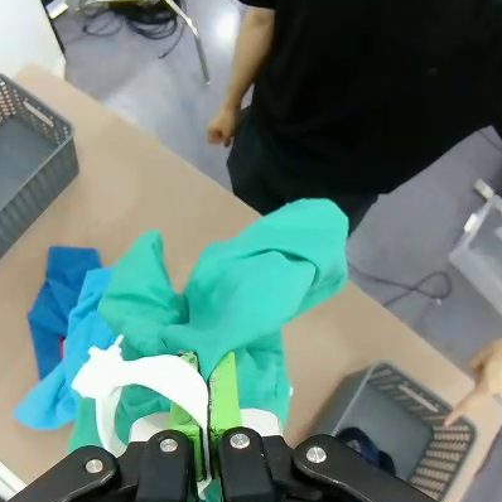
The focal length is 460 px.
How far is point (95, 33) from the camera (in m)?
1.89
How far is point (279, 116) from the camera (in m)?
0.76
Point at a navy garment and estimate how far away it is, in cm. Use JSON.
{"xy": [70, 264], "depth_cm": 72.0}
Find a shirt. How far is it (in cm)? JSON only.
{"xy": [386, 68], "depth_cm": 52.1}
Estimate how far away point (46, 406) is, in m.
0.64
